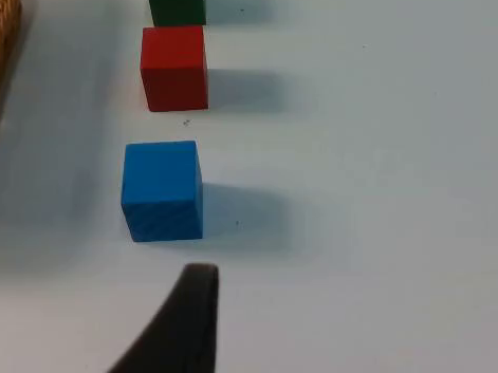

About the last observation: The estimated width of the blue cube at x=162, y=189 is 50mm.
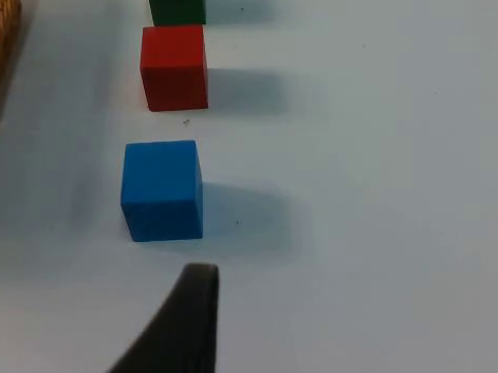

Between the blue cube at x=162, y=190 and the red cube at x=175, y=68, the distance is 117mm.
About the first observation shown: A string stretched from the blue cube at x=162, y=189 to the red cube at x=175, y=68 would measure 116mm.
